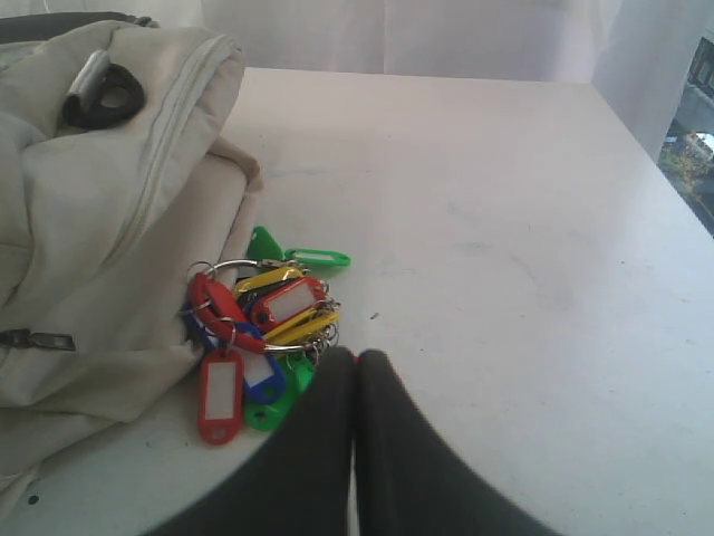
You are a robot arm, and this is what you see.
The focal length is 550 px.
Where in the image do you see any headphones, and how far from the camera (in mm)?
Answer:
Not in the image
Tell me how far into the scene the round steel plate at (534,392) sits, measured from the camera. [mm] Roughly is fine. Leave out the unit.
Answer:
Not in view
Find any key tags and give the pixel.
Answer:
(290,302)
